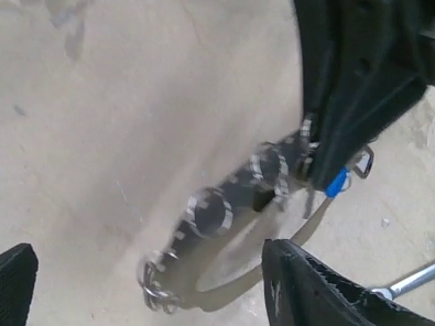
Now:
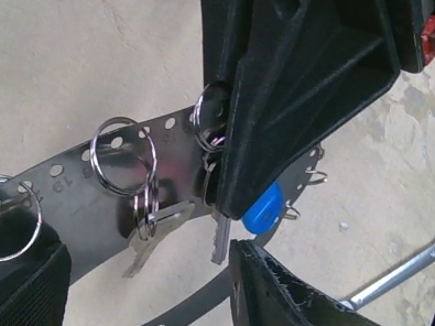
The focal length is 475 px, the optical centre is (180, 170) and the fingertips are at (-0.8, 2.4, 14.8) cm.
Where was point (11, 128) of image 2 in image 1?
[102, 111]
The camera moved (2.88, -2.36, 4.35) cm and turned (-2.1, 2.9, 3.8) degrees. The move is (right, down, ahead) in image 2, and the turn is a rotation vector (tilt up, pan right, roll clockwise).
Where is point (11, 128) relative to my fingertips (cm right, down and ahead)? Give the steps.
Match in image 1: (102, 111)
Lens distortion: small
With the camera's turn undone = (102, 111) rotated by (2.1, -2.9, -3.8) degrees = (72, 99)
Disparity in x = 72 − 11 = 61 px
Pixels from centre = 72 − 180 = -108 px
Depth = (focal length × move right − pixels from centre × move ahead) / disparity = (475 × 2.88 − (-108) × 4.35) / 61 = (1368 − (-469.8)) / 61 = 1837.8 / 61 = 30.1 cm
Right of the camera = (x − centre x) × depth / focal length = (11 − 180) × 30.1 / 475 = -10.7 cm
Down from the camera = (y − centre y) × depth / focal length = (128 − 170) × 30.1 / 475 = -2.7 cm
From the fingertips = (right, down, depth) − fingertips = (-10.7, -2.7, 30.1) − (-0.8, 2.4, 14.8) = (-9.9, -5.1, 15.3) cm
Between the fingers? no
